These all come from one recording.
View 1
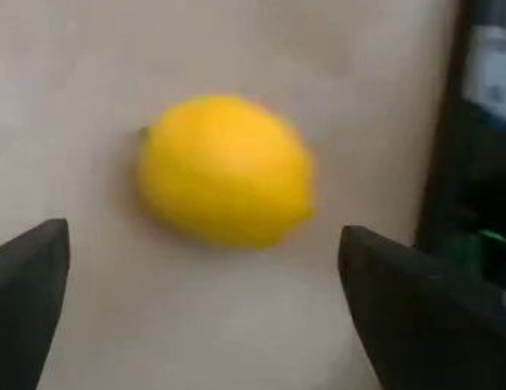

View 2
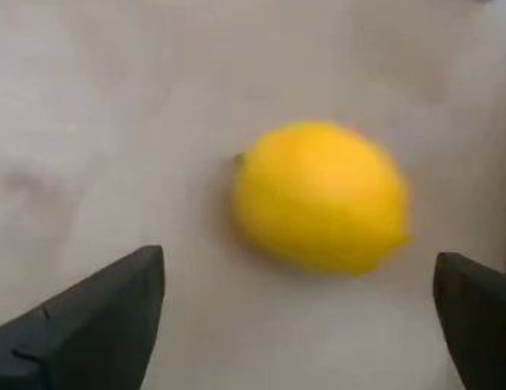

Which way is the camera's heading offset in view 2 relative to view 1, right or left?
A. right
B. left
B
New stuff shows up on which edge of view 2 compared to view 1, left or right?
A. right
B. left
B
